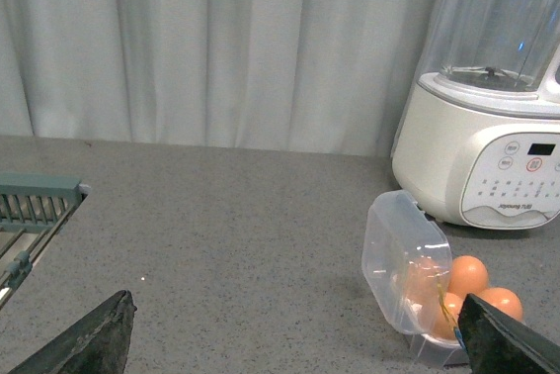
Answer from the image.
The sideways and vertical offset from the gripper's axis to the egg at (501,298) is 20.0 cm to the right and 15.0 cm down.
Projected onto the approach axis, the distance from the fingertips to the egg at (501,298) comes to 18.3 cm.
